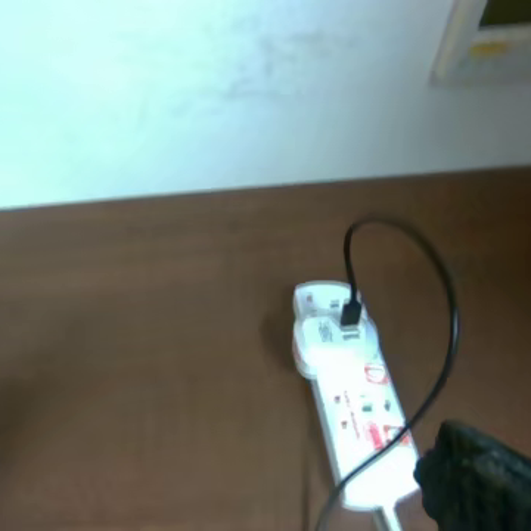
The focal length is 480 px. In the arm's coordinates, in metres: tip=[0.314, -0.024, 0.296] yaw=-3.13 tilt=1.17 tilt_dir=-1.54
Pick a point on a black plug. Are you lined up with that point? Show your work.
Black plug: pixel (350, 311)
Spot straight below the gripper: below the image
Error right in the image ≈ 0.109 m
Error up in the image ≈ 0.204 m
Image right, in the arm's axes = (cos(yaw), sin(yaw)) = (cos(-3.13), sin(-3.13)) = (-1.000, -0.012)
Image up, in the arm's axes = (-sin(yaw), cos(yaw)) = (0.012, -1.000)
Move = error right × image right + error up × image up = 0.109 × (-1.000, -0.012) + 0.204 × (0.012, -1.000) = (-0.107, -0.205) m
Target = tip + move = (0.314, -0.024) + (-0.107, -0.205) = (0.207, -0.229) m
Length of the move = √((-0.107)² + (-0.205)²) = 0.231 m
Lined up (within 0.02 m)? 0.231 ≥ 0.02, so no
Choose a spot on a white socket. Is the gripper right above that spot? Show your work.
White socket: pixel (356, 391)
Spot straight below the gripper: below the image
Error right in the image ≈ 0.117 m
Error up in the image ≈ 0.159 m
Image right, in the arm's axes = (cos(yaw), sin(yaw)) = (cos(-3.13), sin(-3.13)) = (-1.000, -0.012)
Image up, in the arm's axes = (-sin(yaw), cos(yaw)) = (0.012, -1.000)
Move = error right × image right + error up × image up = 0.117 × (-1.000, -0.012) + 0.159 × (0.012, -1.000) = (-0.115, -0.160) m
Target = tip + move = (0.314, -0.024) + (-0.115, -0.160) = (0.199, -0.184) m
Length of the move = √((-0.115)² + (-0.160)²) = 0.197 m
Lined up (within 0.02 m)? 0.197 ≥ 0.02, so no
